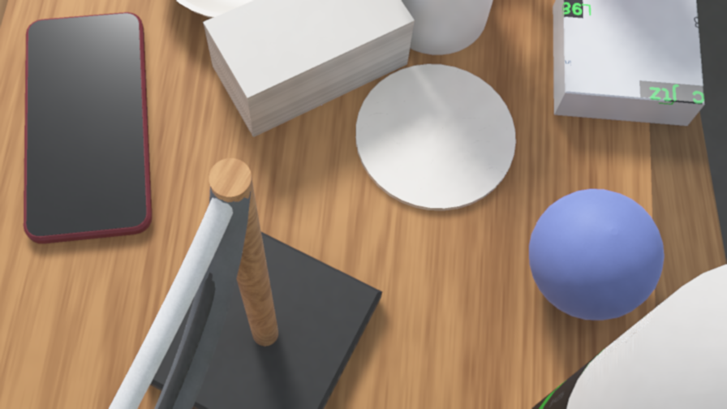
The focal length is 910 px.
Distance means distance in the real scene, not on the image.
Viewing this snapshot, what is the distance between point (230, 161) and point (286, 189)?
22.8 cm

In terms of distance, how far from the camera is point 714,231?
51.9 cm

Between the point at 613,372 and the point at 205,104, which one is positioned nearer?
the point at 613,372

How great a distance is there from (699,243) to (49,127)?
0.373 metres

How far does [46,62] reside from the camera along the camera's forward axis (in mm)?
532

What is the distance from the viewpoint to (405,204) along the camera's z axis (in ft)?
1.696

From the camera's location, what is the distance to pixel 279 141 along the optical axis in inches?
20.81

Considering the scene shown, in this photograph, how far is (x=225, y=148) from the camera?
52.5 cm

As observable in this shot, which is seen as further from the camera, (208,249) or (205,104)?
(205,104)

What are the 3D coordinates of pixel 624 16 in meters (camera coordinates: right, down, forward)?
(0.153, -0.110, 0.538)

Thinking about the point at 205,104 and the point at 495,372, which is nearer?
the point at 495,372

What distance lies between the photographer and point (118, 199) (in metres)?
0.502

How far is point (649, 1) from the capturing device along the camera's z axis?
0.543 m

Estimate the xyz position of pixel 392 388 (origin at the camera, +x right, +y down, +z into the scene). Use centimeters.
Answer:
(1.5, 9.6, 47.8)

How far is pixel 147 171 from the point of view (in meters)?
0.510

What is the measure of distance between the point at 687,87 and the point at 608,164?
0.062 metres

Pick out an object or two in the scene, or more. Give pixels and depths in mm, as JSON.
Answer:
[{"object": "coaster", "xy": [435, 137], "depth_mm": 529}, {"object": "ball", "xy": [595, 254], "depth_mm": 441}, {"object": "box", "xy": [627, 60], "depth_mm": 527}, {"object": "phone", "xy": [86, 129], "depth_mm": 517}]

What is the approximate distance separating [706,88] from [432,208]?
1.236m
